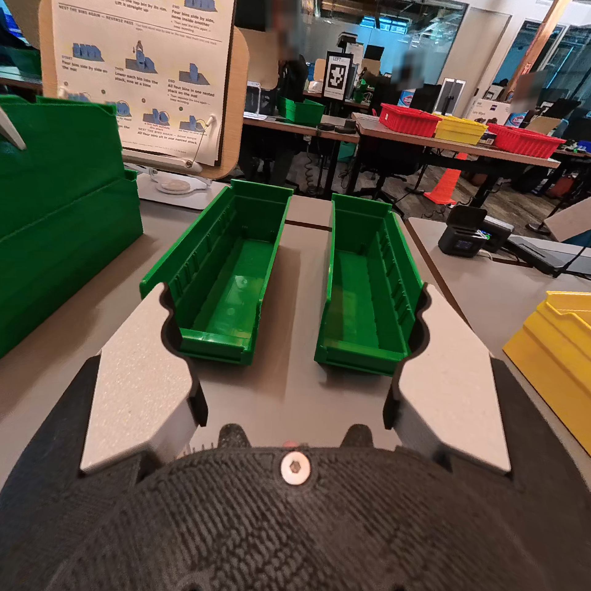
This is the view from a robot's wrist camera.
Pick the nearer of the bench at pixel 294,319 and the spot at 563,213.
The bench at pixel 294,319

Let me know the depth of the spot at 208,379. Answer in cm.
Approx. 25.9 cm

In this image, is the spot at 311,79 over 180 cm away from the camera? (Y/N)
Y

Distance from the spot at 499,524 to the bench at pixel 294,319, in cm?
Approx. 29.6 cm

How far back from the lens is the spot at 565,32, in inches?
Approx. 180.9 in

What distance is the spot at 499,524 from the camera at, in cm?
Approx. 4.5 cm

